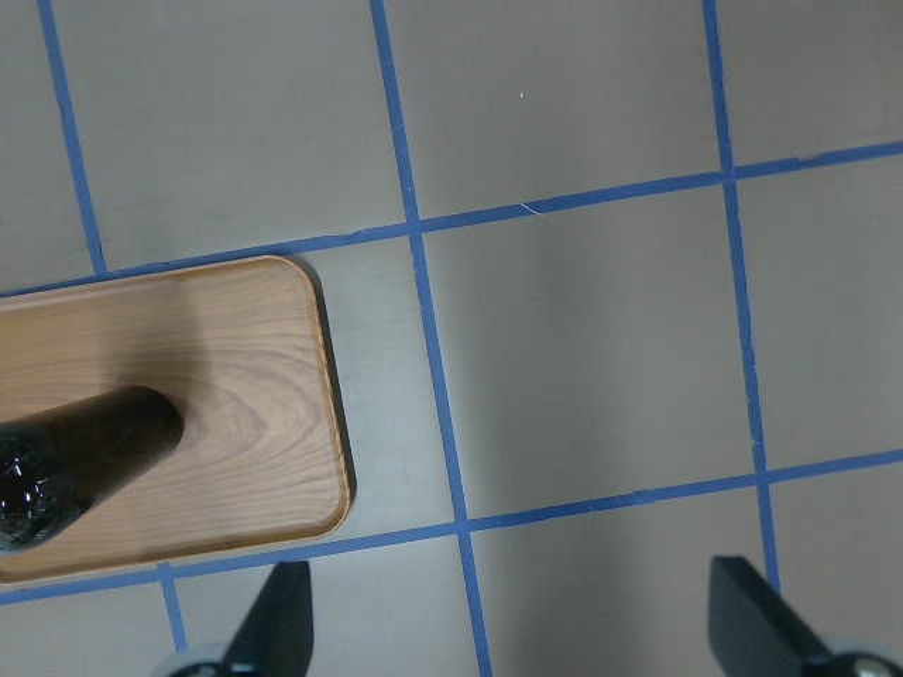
[request] need to line the fingers up with the bottle, which way, left or right?
A) left
B) right
[reply] A)
[request] What forward advance puts the fingertips level with the bottle?
A) 0.407 metres
B) 0.200 metres
C) 0.098 metres
[reply] B)
